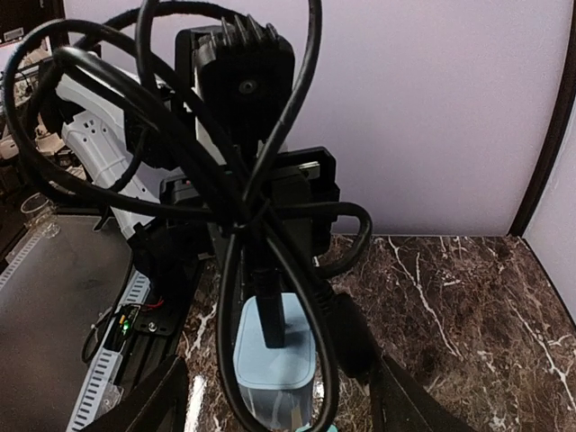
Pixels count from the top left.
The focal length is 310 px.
depth to the surface at (490, 312):
43 centimetres
depth to the surface at (427, 120):
51 centimetres
depth to the surface at (221, 91):
11 centimetres
